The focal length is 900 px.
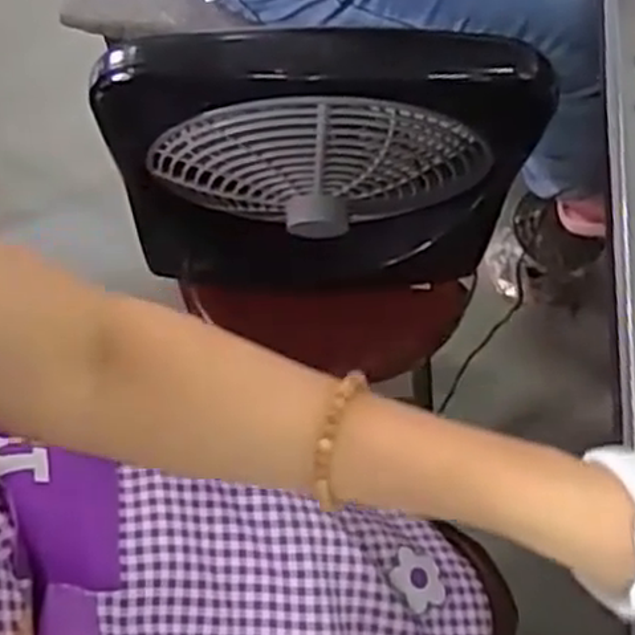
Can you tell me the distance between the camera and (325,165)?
623mm

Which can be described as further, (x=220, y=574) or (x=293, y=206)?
(x=293, y=206)

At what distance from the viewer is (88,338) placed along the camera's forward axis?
36.8 cm

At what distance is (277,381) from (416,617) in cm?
25.3

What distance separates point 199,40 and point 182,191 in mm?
180

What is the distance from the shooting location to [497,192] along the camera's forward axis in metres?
0.710

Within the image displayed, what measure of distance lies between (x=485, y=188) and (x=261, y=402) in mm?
385

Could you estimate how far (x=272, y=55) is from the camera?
0.536m

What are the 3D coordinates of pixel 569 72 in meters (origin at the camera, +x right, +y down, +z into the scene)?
(0.218, -0.213, 0.780)

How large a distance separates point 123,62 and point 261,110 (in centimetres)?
9.2

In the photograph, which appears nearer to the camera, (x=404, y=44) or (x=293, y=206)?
(x=404, y=44)

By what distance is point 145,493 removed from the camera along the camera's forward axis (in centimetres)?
52.8

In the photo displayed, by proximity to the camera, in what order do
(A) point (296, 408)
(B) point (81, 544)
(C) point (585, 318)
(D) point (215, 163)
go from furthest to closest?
(C) point (585, 318), (D) point (215, 163), (B) point (81, 544), (A) point (296, 408)

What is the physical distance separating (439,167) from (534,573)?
0.719 meters

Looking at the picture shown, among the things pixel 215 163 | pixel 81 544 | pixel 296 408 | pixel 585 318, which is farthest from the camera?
pixel 585 318

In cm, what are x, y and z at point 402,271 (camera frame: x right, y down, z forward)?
(7.5, -4.2, 80.7)

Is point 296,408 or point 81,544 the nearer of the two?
point 296,408

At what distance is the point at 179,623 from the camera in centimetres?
51.3

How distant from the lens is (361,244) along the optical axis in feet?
2.521

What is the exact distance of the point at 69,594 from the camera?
479 mm

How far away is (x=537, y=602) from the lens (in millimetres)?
1188

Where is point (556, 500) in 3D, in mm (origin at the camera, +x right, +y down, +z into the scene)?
(90, 69, 353)

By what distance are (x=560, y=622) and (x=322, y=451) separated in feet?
2.987
